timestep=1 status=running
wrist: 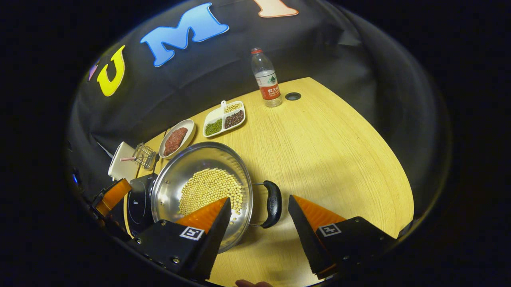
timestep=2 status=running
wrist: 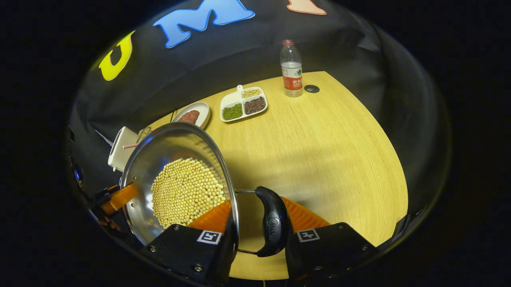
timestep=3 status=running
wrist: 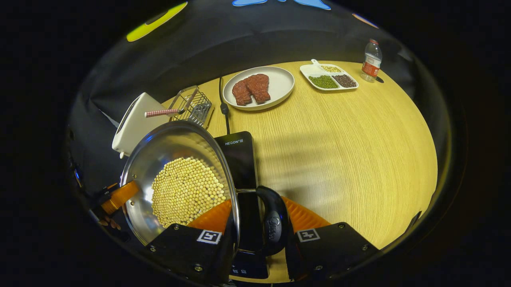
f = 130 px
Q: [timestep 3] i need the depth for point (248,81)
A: Approximately 30.5 centimeters.
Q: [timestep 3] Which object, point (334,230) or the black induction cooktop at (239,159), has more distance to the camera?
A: The black induction cooktop at (239,159).
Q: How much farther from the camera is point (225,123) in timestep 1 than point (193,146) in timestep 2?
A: 20.7 centimeters.
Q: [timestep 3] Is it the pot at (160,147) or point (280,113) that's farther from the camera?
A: Point (280,113).
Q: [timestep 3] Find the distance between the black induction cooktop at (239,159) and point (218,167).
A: Approximately 3.6 centimeters.
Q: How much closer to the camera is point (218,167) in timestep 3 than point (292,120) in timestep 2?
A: 16.0 centimeters.
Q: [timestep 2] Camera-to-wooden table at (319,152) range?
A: Approximately 25.9 centimeters.
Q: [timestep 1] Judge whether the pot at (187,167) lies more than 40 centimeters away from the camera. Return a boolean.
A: False
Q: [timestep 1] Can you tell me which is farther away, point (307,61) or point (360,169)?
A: Point (307,61).
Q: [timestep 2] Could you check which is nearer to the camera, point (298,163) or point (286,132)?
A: Point (298,163).
